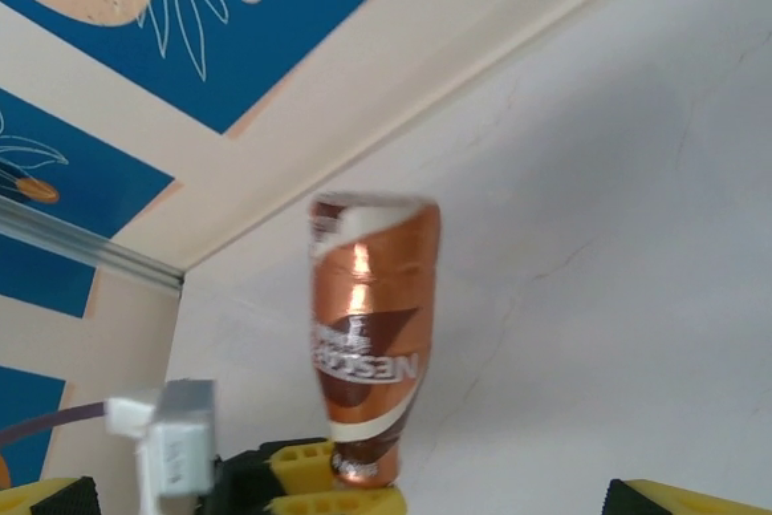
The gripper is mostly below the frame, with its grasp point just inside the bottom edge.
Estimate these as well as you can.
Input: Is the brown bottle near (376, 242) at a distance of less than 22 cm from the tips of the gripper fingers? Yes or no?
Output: yes
